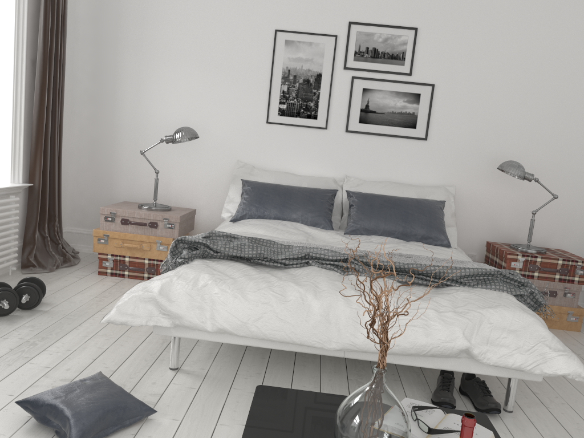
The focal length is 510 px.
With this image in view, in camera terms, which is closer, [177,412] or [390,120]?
[177,412]

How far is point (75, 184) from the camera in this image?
4.72m

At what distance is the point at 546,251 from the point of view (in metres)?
4.10

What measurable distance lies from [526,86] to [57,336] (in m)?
4.08

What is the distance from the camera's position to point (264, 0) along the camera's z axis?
4.40m

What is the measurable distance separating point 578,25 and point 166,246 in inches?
153

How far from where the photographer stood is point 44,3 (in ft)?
12.7

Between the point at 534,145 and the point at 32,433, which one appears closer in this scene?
the point at 32,433

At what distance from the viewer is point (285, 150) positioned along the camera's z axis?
456cm

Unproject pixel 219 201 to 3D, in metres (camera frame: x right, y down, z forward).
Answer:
(-0.67, -0.17, 4.65)

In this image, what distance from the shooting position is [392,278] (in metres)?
2.70

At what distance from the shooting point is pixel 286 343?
2.41m

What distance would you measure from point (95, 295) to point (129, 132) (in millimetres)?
1693

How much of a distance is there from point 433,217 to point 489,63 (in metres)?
1.51

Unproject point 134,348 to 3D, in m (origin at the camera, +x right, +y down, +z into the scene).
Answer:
(-0.86, 0.71, 2.76)

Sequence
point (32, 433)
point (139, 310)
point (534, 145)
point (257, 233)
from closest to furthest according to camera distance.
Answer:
point (32, 433), point (139, 310), point (257, 233), point (534, 145)

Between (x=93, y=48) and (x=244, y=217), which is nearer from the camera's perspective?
(x=244, y=217)

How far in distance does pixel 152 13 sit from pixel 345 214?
2.46 meters

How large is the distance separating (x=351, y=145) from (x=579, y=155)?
1978 millimetres

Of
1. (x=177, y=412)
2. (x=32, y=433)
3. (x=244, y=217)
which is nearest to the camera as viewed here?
(x=32, y=433)

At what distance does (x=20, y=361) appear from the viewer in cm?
247

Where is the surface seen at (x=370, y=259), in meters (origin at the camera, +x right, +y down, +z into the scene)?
(0.43, 0.22, 2.79)

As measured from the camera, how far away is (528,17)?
4288 millimetres
